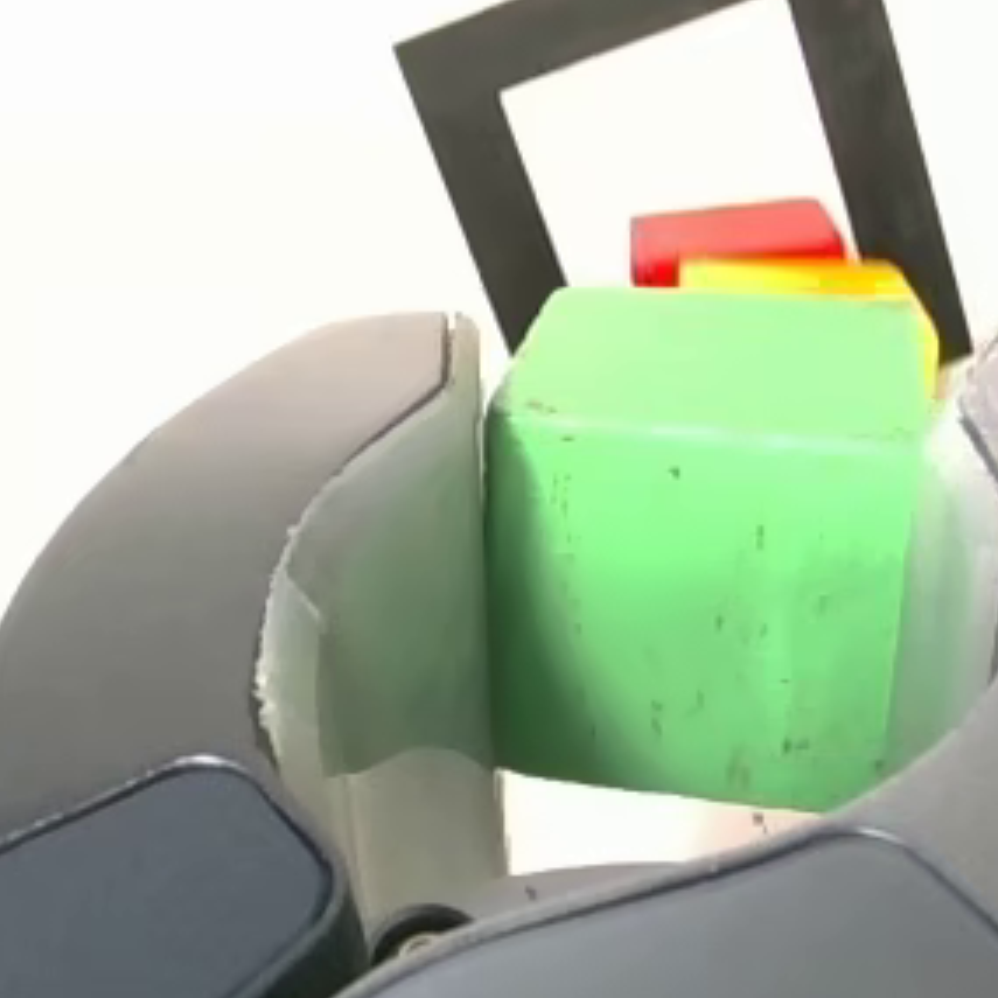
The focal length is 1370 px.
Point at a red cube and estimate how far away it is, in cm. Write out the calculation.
Position in the image: (789, 225)
Endpoints: (632, 253), (834, 230)
Size in pixels = sqrt((834 - 632)^2 + (253 - 230)^2) = 203 px
Real size: about 4.0 cm
Depth = focal length * real size / size in pixels = 1370 * 4.0 / 203 = 27.0 cm
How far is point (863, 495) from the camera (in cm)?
10.5
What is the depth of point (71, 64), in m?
0.295
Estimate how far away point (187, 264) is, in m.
0.310
